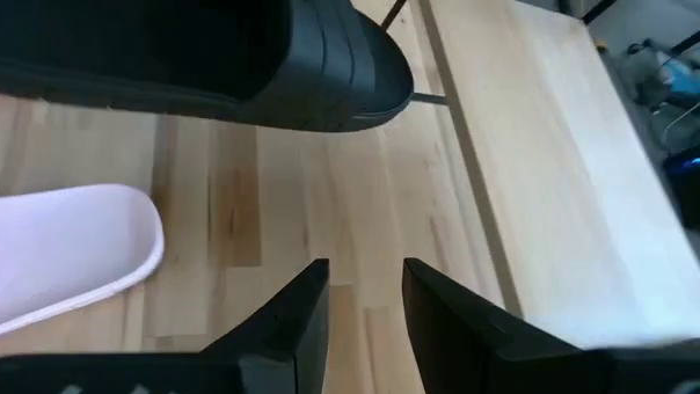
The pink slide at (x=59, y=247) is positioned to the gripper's left.
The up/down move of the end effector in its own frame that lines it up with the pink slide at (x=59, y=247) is 5.2 cm down.
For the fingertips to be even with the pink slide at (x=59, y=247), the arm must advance 12.2 cm.
